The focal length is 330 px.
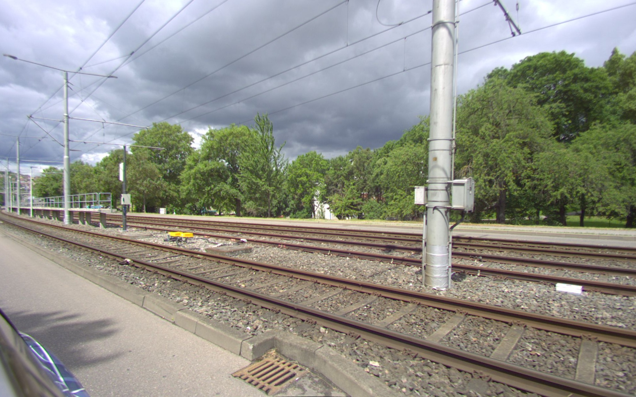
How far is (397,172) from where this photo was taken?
86.4 feet

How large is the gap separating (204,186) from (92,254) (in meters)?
35.4

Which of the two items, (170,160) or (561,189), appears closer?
(561,189)

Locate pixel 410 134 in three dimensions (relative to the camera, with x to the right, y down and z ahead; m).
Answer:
(14.34, -9.06, 48.75)

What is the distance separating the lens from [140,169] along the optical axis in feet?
143

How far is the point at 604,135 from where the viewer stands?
21933mm

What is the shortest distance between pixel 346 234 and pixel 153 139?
180ft

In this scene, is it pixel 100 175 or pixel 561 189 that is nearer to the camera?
pixel 561 189

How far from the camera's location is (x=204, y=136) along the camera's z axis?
4551 cm

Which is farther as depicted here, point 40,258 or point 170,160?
point 170,160

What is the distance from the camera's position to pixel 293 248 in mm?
9780

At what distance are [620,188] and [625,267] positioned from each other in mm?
18883

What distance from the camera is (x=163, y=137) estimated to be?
59777 mm

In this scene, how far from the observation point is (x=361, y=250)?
947cm

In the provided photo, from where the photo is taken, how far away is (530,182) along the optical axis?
31.8m

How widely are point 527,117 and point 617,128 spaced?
6.03 metres

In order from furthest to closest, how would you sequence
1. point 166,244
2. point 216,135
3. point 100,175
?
point 100,175
point 216,135
point 166,244

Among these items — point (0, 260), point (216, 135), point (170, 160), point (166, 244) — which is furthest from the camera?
point (170, 160)

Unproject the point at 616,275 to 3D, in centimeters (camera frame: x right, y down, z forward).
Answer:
(545, 136, 594)

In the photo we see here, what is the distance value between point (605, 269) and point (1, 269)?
1258 centimetres

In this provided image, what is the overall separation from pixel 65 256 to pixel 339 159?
55623mm

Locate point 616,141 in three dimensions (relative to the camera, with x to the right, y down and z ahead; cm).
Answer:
(2031, -367, 2211)

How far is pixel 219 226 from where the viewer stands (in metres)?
18.5
